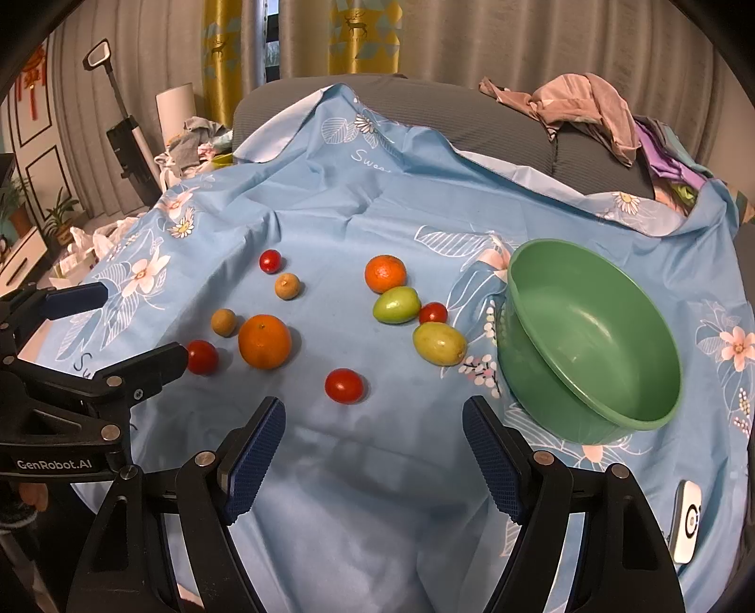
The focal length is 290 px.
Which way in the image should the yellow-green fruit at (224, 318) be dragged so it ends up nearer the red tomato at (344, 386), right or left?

right

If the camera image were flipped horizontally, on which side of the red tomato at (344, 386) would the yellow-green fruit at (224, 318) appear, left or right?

right

